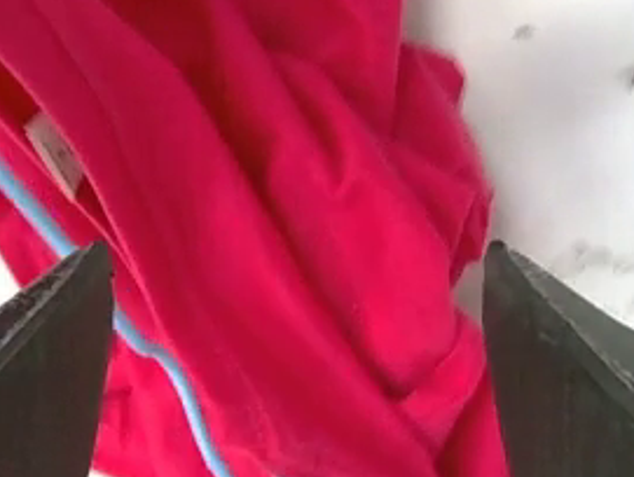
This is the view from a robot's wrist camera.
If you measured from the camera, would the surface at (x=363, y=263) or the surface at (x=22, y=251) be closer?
surface at (x=363, y=263)

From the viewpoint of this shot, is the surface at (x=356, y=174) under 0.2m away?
no

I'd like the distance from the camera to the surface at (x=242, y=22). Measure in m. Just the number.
0.305

